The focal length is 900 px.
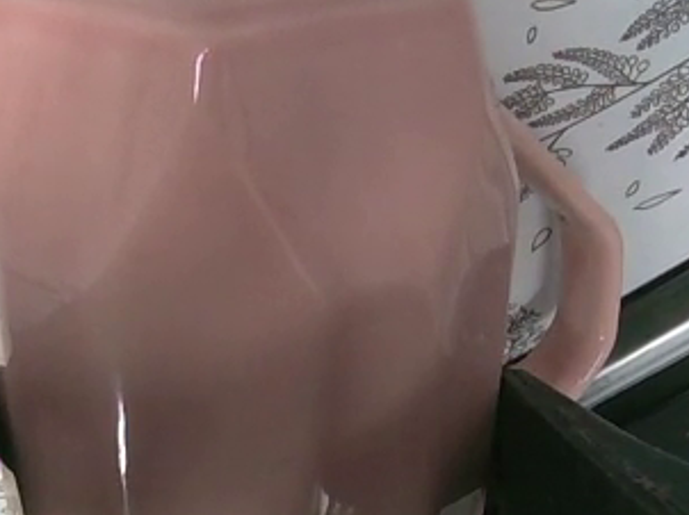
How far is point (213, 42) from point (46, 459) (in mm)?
53

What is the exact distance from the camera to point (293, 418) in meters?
0.112

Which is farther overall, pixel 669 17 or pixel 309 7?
pixel 669 17

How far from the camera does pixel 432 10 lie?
0.394ft

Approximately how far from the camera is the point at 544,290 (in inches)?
7.81

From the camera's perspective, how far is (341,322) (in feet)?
0.360

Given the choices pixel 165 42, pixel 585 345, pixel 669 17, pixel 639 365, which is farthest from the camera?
pixel 639 365

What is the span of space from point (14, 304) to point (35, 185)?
1.7 centimetres

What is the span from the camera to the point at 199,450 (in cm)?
11.2

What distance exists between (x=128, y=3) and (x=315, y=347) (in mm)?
47

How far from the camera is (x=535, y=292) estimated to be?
0.199 meters

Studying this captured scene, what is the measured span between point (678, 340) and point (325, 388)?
0.423 ft

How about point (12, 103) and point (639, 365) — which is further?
point (639, 365)

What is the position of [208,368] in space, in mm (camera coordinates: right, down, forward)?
(-17, 13, 108)

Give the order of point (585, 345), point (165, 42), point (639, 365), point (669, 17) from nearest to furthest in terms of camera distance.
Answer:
point (165, 42), point (669, 17), point (585, 345), point (639, 365)

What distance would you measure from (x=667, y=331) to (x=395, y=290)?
120mm

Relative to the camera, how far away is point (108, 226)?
0.105m

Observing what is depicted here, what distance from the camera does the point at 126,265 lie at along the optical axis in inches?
4.14

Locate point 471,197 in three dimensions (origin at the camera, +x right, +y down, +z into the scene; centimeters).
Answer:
(1.6, -0.8, 12.1)

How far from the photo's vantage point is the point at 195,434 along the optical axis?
11.2cm

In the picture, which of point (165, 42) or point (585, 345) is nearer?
point (165, 42)

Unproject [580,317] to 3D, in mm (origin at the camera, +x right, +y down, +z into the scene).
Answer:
(49, 13, 192)
